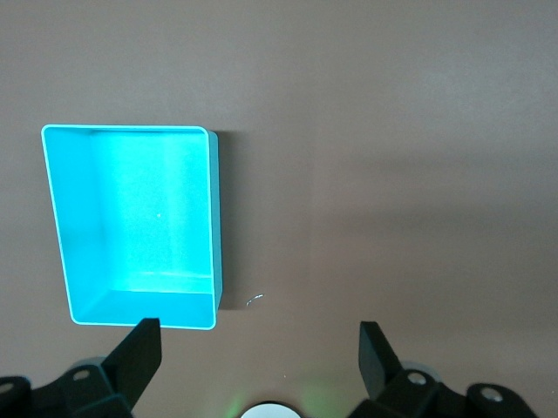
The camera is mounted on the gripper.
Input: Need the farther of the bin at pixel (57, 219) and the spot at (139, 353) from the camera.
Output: bin at pixel (57, 219)
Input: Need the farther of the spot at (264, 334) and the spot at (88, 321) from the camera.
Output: spot at (264, 334)
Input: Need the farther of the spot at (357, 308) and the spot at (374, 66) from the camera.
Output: spot at (357, 308)
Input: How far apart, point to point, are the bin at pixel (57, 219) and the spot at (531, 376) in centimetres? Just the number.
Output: 91.9
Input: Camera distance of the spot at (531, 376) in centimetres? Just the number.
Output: 67.0
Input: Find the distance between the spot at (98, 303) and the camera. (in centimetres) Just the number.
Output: 61.0
